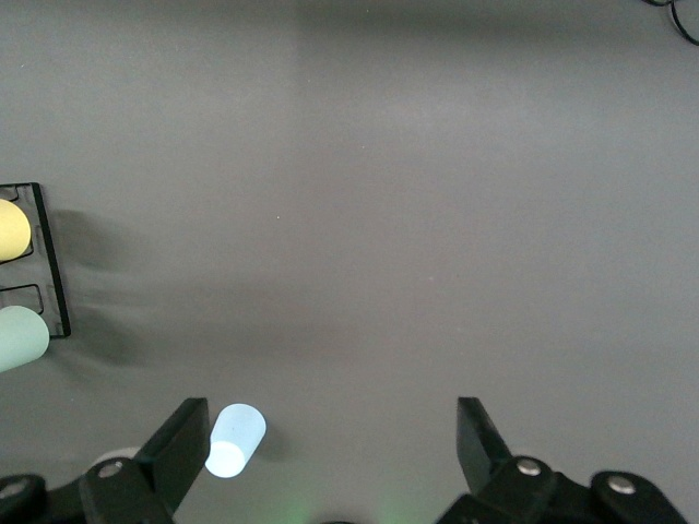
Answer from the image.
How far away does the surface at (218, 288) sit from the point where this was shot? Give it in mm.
603
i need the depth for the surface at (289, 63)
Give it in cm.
53.1
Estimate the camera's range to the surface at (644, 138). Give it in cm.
54.3
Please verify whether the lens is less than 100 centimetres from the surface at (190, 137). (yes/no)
Yes
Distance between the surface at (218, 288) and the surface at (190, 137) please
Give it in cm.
21.0
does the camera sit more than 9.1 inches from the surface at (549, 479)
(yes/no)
No
